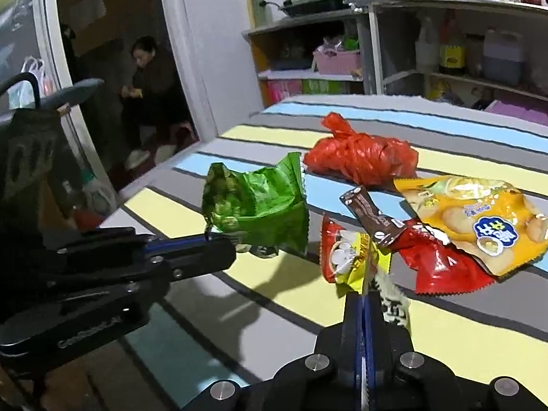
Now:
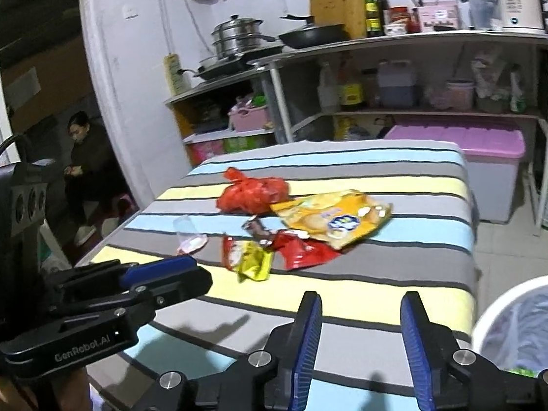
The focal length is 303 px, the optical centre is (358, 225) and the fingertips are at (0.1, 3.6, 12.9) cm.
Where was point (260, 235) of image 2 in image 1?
[373, 223]
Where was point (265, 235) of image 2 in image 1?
[382, 225]
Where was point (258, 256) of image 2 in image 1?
[373, 259]
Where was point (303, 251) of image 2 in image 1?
[443, 266]
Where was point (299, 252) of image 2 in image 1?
[437, 267]
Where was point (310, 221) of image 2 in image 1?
[451, 219]
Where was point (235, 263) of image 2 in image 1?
[341, 270]
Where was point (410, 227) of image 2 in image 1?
out of view
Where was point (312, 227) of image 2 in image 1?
[454, 228]
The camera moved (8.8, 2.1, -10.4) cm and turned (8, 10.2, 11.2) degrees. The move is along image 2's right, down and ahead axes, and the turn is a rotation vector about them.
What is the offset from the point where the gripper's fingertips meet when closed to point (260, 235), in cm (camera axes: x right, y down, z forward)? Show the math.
Same point in image 1: (373, 223)
Lens distortion: too large to triangulate
Depth by eye ≈ 34.3 cm
Right of the camera ≈ -11.6 cm
Down from the camera ≈ 1.2 cm
Offset = (right, down, depth) - fingertips = (-11.6, 1.2, 34.3) - (0.1, 3.6, 12.9) = (-11.7, -2.4, 21.4) cm
If I closed now, would that point be between the fingertips? no
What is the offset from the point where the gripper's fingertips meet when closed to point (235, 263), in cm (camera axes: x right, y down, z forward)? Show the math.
Same point in image 1: (341, 270)
Lens distortion: too large to triangulate
Depth by eye ≈ 28.5 cm
Right of the camera ≈ -12.4 cm
Down from the camera ≈ 3.8 cm
Offset = (right, down, depth) - fingertips = (-12.4, 3.8, 28.5) - (0.1, 3.6, 12.9) = (-12.5, 0.2, 15.6) cm
If I closed now, would that point be between the fingertips? no
